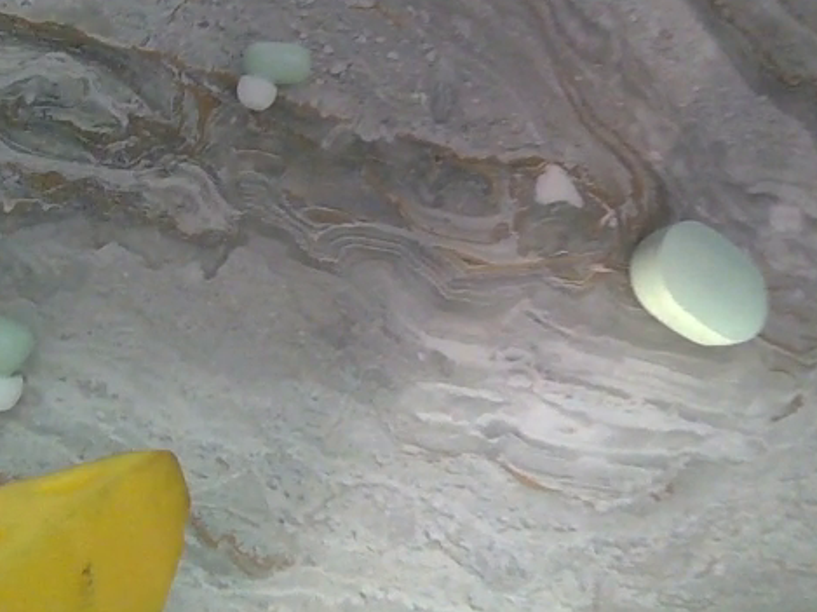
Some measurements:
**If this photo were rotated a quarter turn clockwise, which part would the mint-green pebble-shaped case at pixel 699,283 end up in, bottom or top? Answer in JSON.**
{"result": "bottom"}

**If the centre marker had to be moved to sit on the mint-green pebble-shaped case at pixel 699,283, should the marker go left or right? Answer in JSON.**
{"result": "right"}

